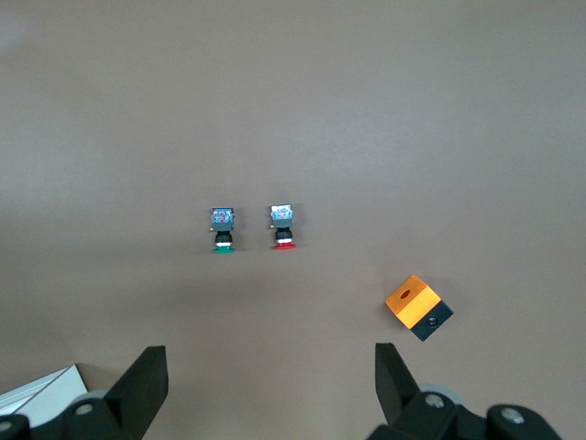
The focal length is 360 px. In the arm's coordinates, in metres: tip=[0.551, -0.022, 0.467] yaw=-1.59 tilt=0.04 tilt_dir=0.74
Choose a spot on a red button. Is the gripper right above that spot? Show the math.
Red button: pixel (282, 225)
Spot straight below the gripper: (293, 231)
Error right in the picture ≈ -0.018 m
Error up in the picture ≈ 0.014 m
Picture right, in the arm's axes = (cos(yaw), sin(yaw)) = (cos(-1.59), sin(-1.59)) = (-0.019, -1.000)
Picture up, in the arm's axes = (-sin(yaw), cos(yaw)) = (1.000, -0.019)
Move = error right * picture right + error up * picture up = -0.018 * (-0.019, -1.000) + 0.014 * (1.000, -0.019) = (0.014, 0.018) m
Goal = tip + move = (0.551, -0.022) + (0.014, 0.018) = (0.565, -0.004) m
Distance to move = sqrt(0.014^2 + 0.018^2) = 0.023 m
Lined up (within 0.02 m)? 0.023 >= 0.02, so no
